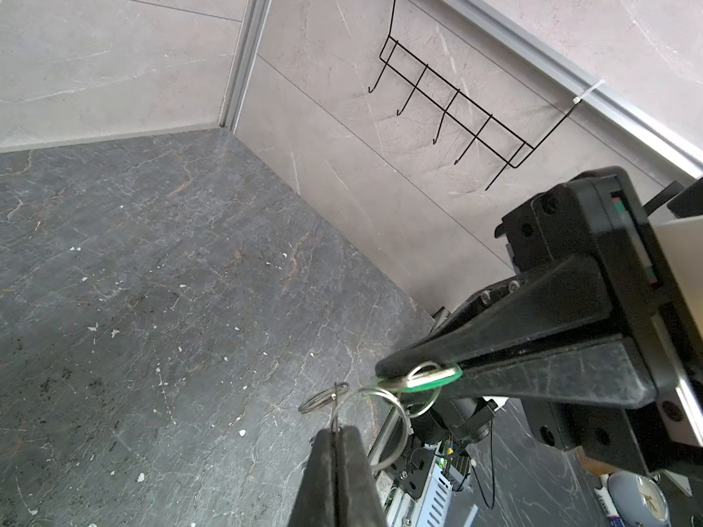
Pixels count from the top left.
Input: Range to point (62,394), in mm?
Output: 353mm
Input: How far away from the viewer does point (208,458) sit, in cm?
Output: 38.5cm
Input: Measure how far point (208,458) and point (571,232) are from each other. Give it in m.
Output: 0.423m
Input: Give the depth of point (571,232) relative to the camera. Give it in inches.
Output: 4.8in
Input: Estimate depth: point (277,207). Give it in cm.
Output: 75.1cm
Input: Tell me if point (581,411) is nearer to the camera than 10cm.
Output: No
